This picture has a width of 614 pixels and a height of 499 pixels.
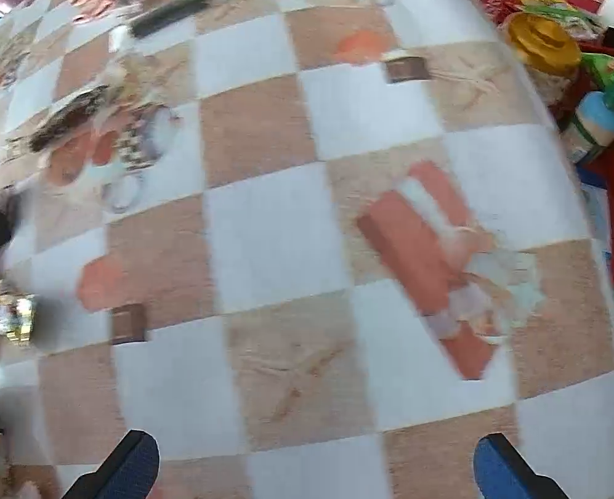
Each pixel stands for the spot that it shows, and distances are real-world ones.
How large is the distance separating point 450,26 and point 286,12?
119 mm

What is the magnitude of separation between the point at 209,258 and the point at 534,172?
0.189 metres

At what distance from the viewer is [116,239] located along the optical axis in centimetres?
21.1

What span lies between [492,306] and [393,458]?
0.088 metres

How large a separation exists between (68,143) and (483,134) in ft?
0.950

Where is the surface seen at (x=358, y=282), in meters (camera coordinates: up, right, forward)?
(-0.016, 0.025, 0.181)

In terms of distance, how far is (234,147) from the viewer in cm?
21.7

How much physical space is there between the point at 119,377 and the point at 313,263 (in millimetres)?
124

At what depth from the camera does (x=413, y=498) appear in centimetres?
14.5

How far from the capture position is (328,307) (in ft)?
0.591

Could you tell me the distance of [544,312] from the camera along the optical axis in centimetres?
16.5

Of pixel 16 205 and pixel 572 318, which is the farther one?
pixel 16 205

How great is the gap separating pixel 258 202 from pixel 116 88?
0.170m

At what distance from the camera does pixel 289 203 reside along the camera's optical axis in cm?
20.0

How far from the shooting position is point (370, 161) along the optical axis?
7.89 inches

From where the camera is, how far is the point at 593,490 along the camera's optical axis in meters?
0.130

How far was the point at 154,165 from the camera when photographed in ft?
0.730

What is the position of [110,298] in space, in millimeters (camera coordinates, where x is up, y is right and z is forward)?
(-24, -115, 199)

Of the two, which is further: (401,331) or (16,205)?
(16,205)

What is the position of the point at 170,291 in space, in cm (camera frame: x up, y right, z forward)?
(-2.1, -7.4, 19.4)
